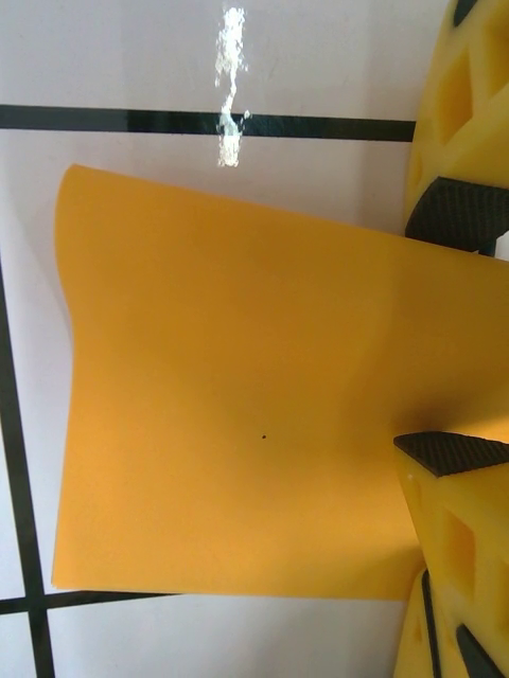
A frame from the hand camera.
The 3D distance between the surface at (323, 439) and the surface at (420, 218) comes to 5.0 cm.
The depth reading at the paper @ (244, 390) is 8.6 cm.
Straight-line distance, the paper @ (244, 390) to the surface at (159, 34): 6.5 cm.
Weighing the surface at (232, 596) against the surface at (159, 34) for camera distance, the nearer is the surface at (159, 34).
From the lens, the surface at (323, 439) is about 9.1 cm away.
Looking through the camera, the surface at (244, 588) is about 9.6 cm away.
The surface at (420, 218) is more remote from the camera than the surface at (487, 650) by 2.3 cm.
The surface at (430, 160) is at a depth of 7.0 cm.
